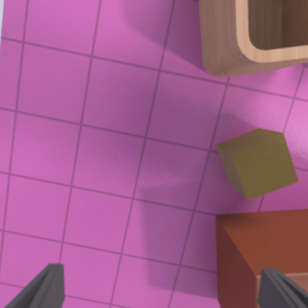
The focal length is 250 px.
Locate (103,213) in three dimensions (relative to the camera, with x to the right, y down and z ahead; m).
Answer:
(-0.046, 0.053, 0.226)

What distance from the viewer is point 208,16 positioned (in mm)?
175

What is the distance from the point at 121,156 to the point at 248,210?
0.12 meters

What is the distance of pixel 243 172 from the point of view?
0.606 ft

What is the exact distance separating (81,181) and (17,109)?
8.0 cm

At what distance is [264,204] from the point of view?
23.1cm

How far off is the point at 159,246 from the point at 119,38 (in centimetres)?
18.2

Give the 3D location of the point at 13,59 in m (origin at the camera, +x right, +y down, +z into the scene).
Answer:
(-0.113, -0.076, 0.198)

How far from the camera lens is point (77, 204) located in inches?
8.81

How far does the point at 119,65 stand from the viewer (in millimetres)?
203

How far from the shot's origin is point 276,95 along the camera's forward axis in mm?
213

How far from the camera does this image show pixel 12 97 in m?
0.20

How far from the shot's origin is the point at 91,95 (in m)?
0.21

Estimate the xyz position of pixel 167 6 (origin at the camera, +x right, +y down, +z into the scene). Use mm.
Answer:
(10, -113, 196)

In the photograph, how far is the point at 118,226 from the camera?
9.02 inches
